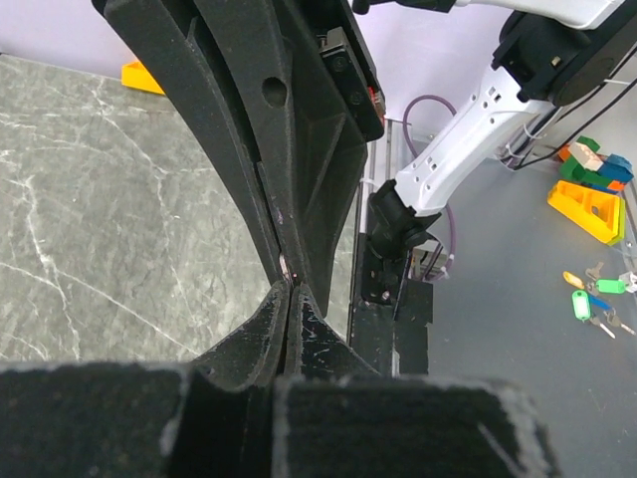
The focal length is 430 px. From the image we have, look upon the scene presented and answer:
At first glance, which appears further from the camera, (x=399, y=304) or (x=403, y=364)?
(x=399, y=304)

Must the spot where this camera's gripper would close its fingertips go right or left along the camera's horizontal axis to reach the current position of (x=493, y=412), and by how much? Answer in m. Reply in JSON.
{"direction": "right", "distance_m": 0.021}

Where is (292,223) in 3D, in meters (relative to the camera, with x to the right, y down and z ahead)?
(-0.009, -0.005, 0.148)

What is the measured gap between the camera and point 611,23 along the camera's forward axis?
35.3 centimetres

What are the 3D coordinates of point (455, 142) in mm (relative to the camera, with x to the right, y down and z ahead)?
(156, -109, 491)

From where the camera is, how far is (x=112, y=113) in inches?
28.97

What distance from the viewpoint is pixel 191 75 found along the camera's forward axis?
137mm

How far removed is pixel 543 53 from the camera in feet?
1.31

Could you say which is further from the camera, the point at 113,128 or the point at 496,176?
the point at 496,176

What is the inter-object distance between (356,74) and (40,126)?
72.0cm

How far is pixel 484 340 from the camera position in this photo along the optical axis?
0.65m

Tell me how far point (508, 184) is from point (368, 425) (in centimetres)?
88.4

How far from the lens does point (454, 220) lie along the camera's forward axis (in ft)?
2.49

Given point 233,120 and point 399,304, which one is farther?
point 399,304

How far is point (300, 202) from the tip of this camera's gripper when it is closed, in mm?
31

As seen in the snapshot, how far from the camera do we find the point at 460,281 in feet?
2.29

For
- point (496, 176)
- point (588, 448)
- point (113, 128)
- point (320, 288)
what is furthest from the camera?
point (496, 176)

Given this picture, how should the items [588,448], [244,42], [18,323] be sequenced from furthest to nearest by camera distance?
[588,448]
[18,323]
[244,42]

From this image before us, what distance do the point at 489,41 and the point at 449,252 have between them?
0.35 m

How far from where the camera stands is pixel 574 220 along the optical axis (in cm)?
81.3

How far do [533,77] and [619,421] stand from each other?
53.5cm

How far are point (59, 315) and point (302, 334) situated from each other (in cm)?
57.3

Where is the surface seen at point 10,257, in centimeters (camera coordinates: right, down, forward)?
(-42.3, 2.5, 57.9)

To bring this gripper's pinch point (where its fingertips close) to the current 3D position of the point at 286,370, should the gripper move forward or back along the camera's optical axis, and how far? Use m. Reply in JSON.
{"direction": "back", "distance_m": 0.071}

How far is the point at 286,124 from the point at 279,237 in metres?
0.04

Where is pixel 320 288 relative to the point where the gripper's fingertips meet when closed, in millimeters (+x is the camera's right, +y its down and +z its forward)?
(9, 0, 9)

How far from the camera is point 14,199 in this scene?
621mm
